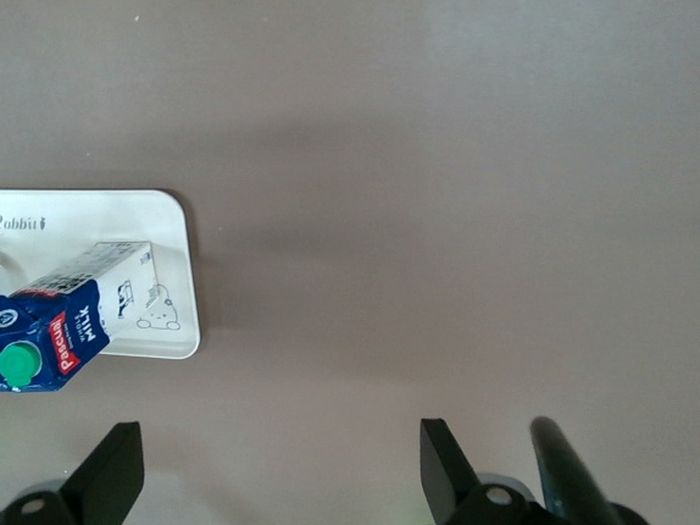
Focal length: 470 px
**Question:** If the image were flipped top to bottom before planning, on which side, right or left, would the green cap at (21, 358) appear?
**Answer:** Left.

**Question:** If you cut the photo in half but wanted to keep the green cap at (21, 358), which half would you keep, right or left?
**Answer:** Left.

